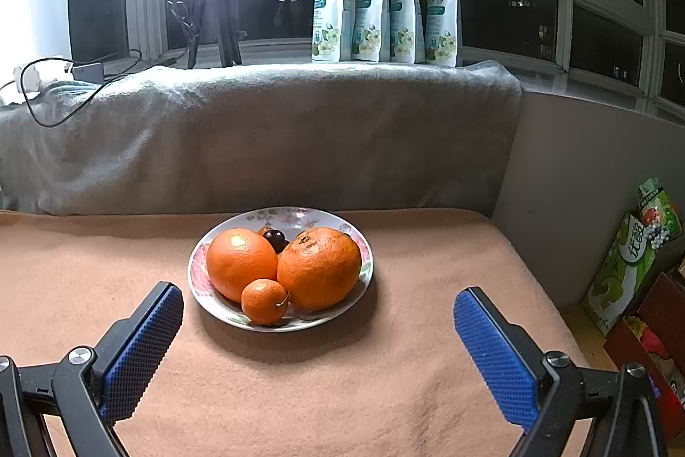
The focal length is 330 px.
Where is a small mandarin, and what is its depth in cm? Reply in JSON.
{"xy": [265, 301], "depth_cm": 23.7}
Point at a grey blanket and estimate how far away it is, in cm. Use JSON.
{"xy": [250, 134], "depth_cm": 35.8}
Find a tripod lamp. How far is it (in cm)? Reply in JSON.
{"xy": [224, 26], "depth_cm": 40.3}
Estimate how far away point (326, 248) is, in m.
0.25
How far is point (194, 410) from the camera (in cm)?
19.1
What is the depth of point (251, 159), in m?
0.37
